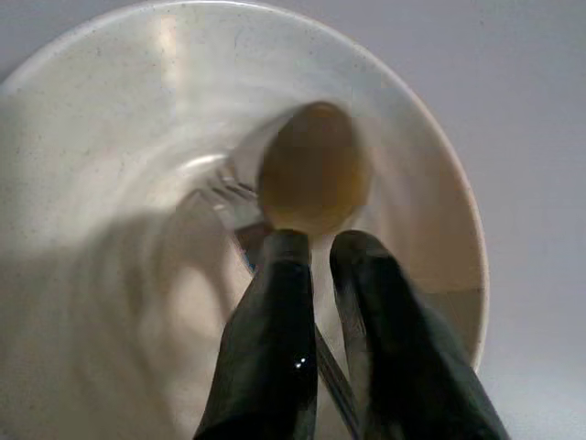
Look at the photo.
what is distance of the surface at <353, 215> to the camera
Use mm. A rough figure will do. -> 139mm
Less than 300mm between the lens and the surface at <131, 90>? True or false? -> true
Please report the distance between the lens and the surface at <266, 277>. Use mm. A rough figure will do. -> 76mm
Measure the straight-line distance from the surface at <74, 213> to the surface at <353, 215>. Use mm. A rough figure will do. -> 94mm
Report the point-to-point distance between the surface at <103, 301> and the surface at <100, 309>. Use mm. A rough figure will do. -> 3mm
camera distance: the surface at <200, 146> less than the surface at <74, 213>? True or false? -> false
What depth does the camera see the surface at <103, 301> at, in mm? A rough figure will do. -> 121mm
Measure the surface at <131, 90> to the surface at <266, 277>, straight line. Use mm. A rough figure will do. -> 78mm
